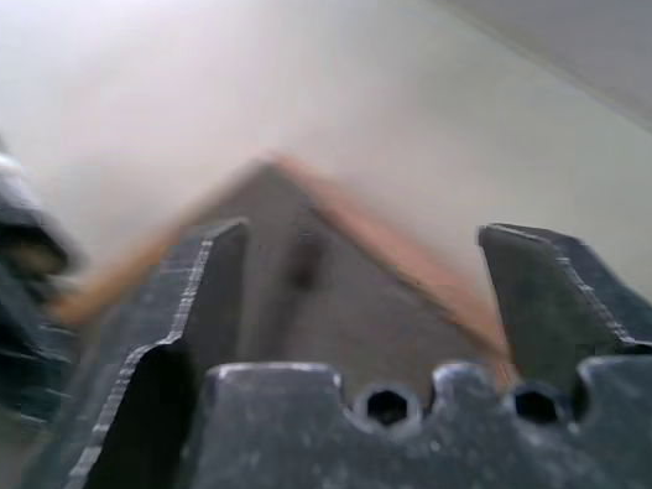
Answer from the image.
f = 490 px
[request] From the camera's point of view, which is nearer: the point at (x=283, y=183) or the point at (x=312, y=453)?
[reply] It looks like the point at (x=312, y=453) is nearer.
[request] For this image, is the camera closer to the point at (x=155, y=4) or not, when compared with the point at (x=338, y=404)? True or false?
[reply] false
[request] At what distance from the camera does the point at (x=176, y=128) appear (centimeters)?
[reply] That's 25.9 cm.
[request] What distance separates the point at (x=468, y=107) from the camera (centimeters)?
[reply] I'd say 19.8 cm.
